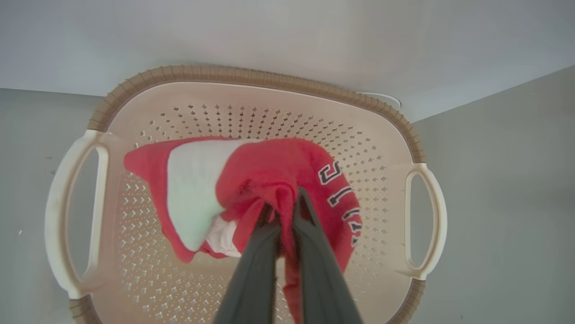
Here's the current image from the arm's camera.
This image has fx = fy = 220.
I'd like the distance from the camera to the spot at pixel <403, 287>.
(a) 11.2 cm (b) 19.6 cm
(b)
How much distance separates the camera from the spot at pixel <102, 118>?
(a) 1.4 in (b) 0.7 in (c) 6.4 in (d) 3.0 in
(c)
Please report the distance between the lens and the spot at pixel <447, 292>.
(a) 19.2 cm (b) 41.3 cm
(b)
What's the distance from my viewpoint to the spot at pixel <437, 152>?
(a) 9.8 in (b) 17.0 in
(b)
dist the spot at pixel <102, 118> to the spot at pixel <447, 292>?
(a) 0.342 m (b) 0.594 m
(b)
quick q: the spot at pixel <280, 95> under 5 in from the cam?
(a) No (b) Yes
(a)
